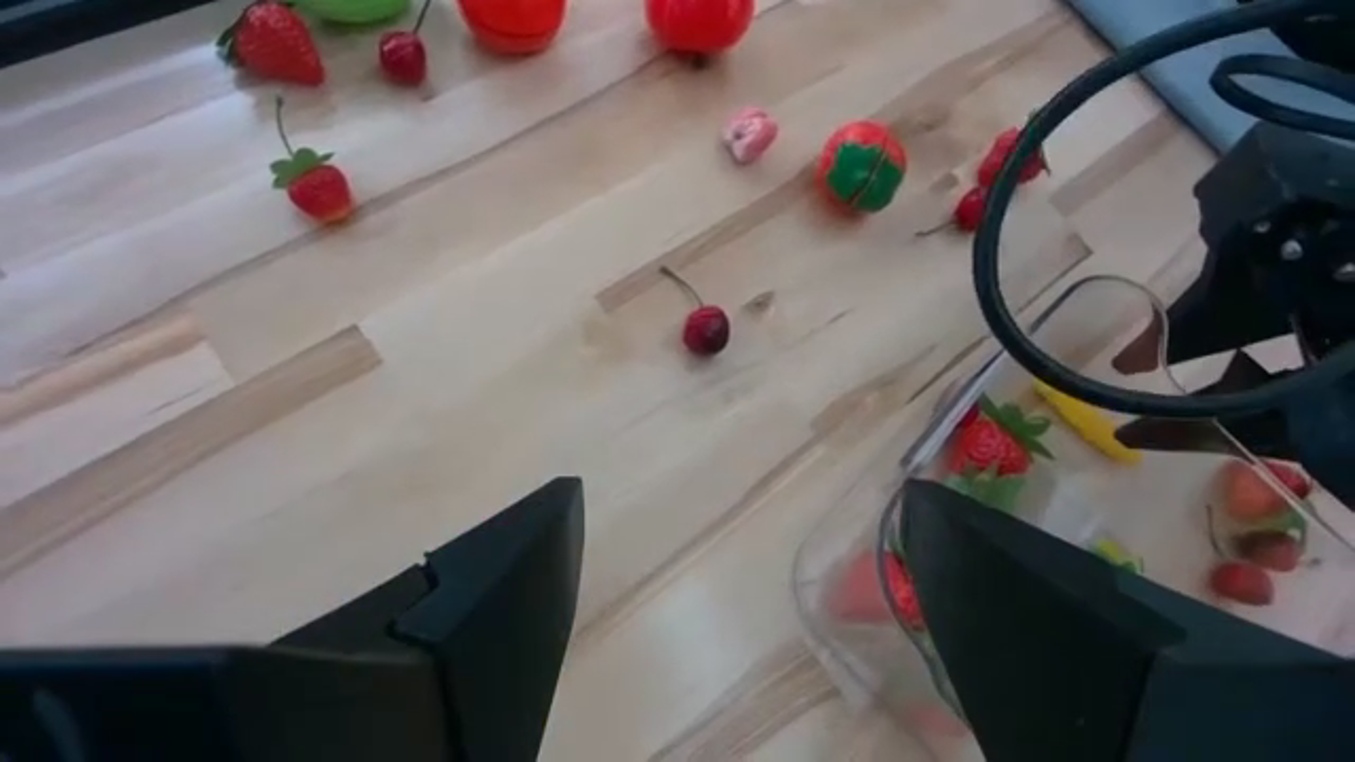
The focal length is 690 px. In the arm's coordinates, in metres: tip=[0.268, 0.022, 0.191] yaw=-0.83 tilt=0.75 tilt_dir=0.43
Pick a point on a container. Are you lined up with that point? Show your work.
Container: at (852, 608)
Where the gripper would land if lowered straight down: (582, 591)
Error right in the image ≈ 0.120 m
Error up in the image ≈ -0.005 m
Image right, in the arm's axes = (cos(yaw), sin(yaw)) = (cos(-0.83), sin(-0.83)) = (0.675, -0.738)
Image up, in the arm's axes = (-sin(yaw), cos(yaw)) = (0.738, 0.675)
Move = error right × image right + error up × image up = 0.120 × (0.675, -0.738) + (-0.005) × (0.738, 0.675) = (0.077, -0.092) m
Goal = tip + move = (0.268, 0.022) + (0.077, -0.092) = (0.345, -0.070) m
Distance to move = √(0.077² + (-0.092)²) = 0.120 m
Lined up (within 0.02 m)? 0.120 ≥ 0.02, so no
